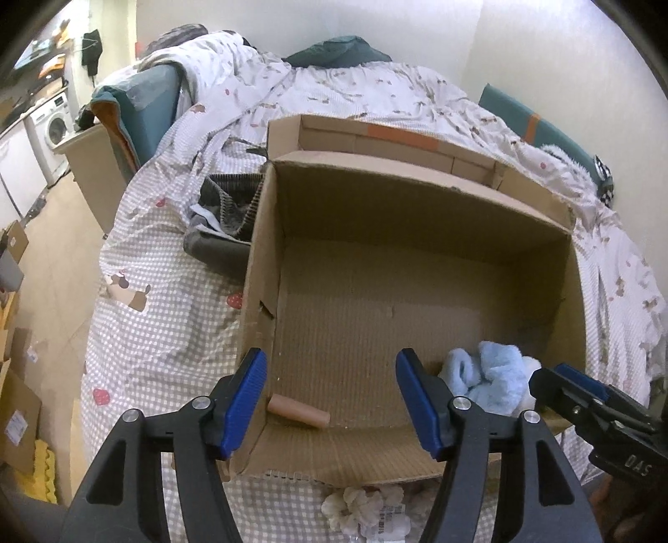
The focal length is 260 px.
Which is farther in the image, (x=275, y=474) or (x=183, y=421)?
(x=275, y=474)

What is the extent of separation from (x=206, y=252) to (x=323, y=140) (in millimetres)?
197

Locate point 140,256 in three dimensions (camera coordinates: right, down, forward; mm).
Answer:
(-248, -36, 267)

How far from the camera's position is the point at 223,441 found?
0.06 meters

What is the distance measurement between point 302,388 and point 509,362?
18.1cm

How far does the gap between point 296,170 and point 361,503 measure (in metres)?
0.23

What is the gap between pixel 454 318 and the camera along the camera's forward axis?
241 mm

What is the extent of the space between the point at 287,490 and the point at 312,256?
0.695 ft

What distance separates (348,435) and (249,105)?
0.75 metres

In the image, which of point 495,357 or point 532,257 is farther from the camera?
point 532,257

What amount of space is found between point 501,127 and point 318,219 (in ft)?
3.42

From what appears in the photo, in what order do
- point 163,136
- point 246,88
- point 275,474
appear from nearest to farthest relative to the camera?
1. point 275,474
2. point 163,136
3. point 246,88

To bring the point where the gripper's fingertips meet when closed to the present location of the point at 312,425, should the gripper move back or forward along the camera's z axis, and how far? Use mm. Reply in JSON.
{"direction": "forward", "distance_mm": 63}

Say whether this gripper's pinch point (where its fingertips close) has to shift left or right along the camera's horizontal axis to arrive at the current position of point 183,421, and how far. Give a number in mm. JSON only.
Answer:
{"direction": "left", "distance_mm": 46}

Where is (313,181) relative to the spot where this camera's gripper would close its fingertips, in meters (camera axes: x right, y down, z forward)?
(-0.011, -0.103, 0.031)

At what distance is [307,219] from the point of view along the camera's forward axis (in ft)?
0.69

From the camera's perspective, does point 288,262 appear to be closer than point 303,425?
No

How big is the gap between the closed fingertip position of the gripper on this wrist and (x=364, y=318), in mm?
107

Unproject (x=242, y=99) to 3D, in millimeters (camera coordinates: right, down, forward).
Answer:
(-238, -494, 529)

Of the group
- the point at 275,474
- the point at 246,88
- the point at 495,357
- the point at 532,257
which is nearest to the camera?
the point at 275,474

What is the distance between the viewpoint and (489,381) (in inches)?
7.13

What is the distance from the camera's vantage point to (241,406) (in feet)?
0.26

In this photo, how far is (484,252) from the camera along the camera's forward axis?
0.24 meters

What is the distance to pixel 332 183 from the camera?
0.16 meters

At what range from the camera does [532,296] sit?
22.8 centimetres

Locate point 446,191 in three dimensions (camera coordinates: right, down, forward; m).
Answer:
(0.080, -0.064, 0.158)

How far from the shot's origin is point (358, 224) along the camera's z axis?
0.21 meters
